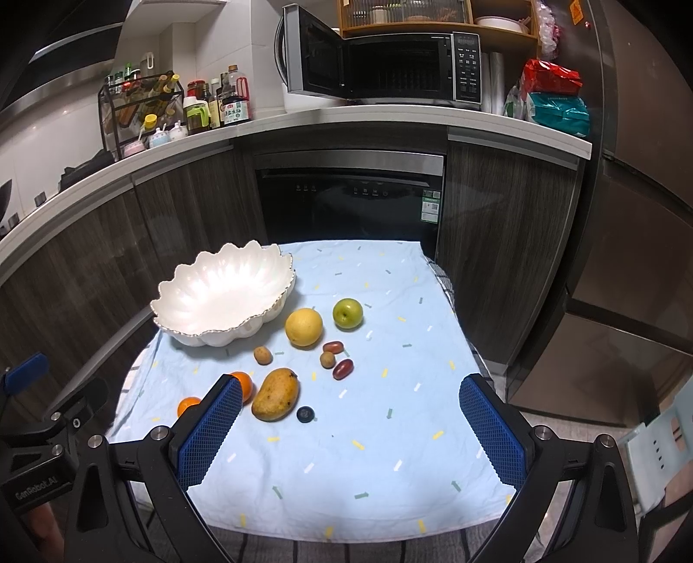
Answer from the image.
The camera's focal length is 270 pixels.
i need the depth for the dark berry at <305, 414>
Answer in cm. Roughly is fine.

Approximately 30 cm.

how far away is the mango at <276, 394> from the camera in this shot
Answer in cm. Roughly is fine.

Approximately 30 cm.

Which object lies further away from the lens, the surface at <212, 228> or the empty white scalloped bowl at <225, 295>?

The more distant is the surface at <212, 228>.

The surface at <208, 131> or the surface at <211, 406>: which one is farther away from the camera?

My answer is the surface at <208, 131>.

